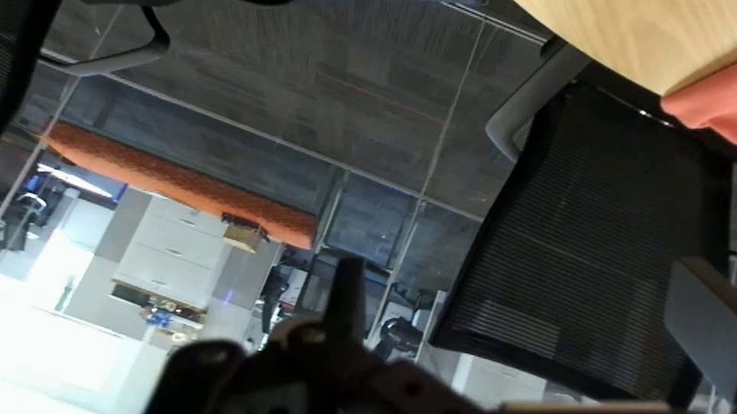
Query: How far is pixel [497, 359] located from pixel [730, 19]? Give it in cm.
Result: Going straight from pixel [497, 359] to pixel [730, 19] covers 64.0 centimeters.
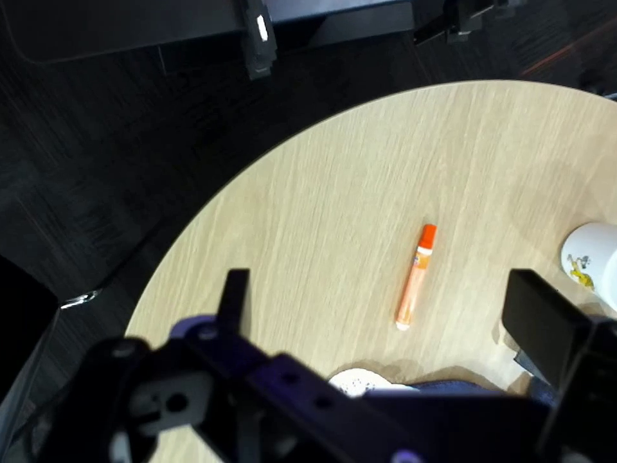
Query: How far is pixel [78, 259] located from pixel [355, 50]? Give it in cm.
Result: Going straight from pixel [78, 259] to pixel [355, 50] covers 91.3 centimeters.
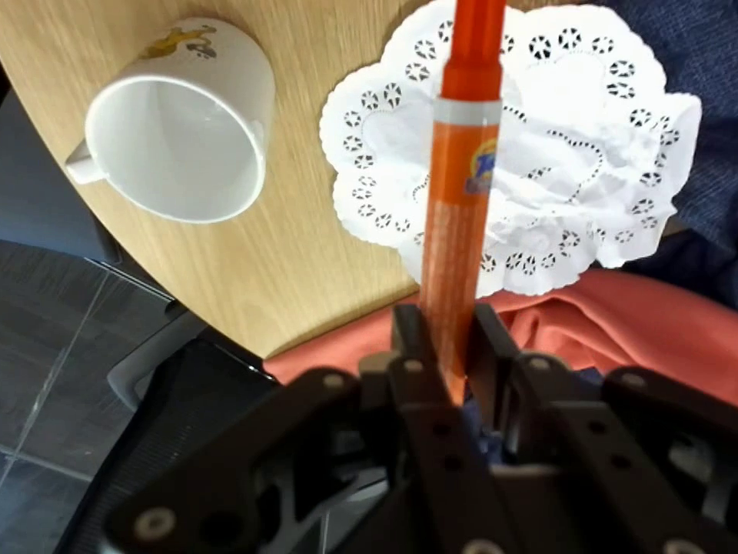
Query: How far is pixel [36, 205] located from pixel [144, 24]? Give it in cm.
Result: Going straight from pixel [36, 205] to pixel [144, 24] covers 55.7 centimeters.
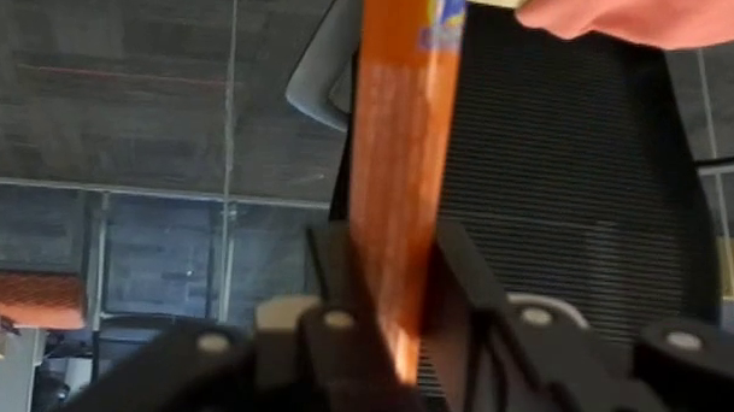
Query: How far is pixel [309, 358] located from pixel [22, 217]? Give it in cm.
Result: Going straight from pixel [309, 358] to pixel [22, 217] covers 350.2 centimeters.
